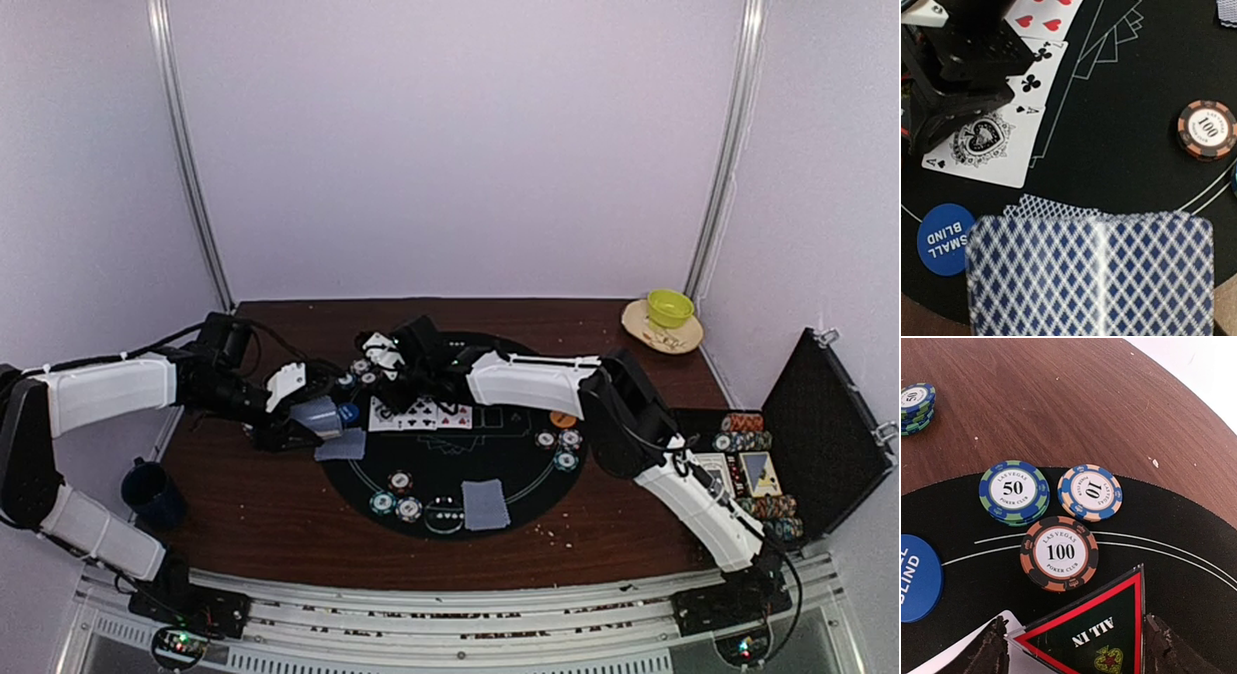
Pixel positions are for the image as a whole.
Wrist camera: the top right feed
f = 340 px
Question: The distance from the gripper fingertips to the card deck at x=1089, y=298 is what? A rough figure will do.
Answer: Roughly 4 cm.

